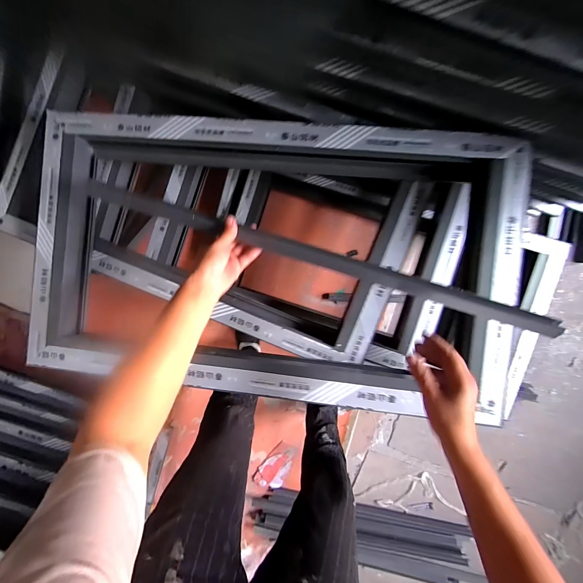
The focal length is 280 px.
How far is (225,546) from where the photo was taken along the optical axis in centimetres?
44.1

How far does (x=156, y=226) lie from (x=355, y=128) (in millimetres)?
590

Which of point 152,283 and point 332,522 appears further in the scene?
point 152,283

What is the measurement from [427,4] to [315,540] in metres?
0.824

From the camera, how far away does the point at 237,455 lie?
56.3 cm

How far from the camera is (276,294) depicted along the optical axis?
100.3cm

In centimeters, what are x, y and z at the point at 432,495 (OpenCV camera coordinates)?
(55.5, 80.3, 110.0)

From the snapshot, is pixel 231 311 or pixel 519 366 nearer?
pixel 231 311

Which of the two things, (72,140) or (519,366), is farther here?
(519,366)

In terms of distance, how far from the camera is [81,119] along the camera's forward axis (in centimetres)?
58.4

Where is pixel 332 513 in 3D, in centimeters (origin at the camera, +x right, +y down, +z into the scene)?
(8.2, 44.4, 55.6)

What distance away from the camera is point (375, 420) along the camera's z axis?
1092 millimetres

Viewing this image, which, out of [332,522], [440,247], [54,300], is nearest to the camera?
[332,522]

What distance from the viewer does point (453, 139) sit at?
0.529 metres

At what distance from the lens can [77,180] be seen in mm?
615

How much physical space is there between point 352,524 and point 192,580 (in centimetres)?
31.7

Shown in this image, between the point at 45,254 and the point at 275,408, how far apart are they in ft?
3.007

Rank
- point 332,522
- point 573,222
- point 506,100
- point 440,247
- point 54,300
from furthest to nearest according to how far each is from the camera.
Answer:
point 573,222, point 440,247, point 54,300, point 332,522, point 506,100

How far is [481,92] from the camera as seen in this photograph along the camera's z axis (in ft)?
1.487

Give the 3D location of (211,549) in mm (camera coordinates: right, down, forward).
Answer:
(-121, 390, 421)

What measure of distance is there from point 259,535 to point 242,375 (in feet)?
3.388

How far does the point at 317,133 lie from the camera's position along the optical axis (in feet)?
1.791

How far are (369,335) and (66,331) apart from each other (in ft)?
2.183
